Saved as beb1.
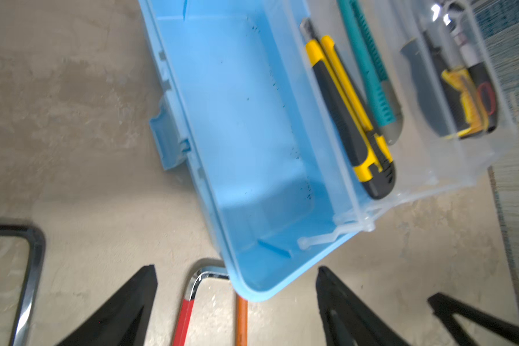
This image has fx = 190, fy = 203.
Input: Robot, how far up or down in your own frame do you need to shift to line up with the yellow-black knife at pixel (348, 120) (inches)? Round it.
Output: up by 2
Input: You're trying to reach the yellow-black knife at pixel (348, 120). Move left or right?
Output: right
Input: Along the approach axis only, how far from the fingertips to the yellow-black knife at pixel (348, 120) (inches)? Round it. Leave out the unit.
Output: 4
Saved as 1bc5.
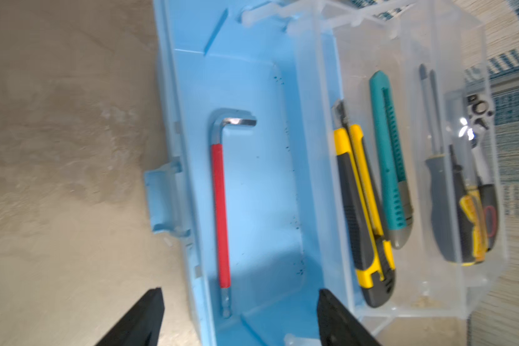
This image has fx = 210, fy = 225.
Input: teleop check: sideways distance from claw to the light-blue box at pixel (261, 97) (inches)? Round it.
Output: right by 1
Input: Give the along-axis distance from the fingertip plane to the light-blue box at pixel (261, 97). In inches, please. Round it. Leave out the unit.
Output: 7
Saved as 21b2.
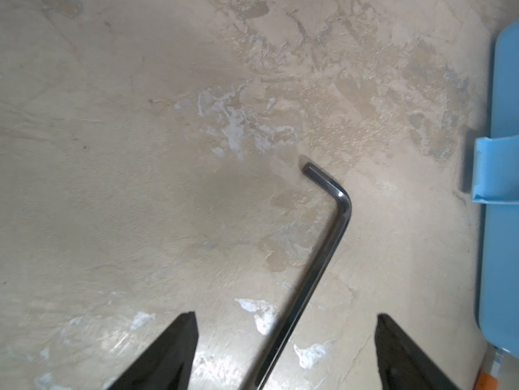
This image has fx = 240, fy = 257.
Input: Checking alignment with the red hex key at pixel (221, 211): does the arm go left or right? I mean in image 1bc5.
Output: left
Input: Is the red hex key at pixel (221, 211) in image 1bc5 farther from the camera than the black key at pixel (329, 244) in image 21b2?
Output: yep
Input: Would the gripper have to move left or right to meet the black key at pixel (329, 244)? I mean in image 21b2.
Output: right
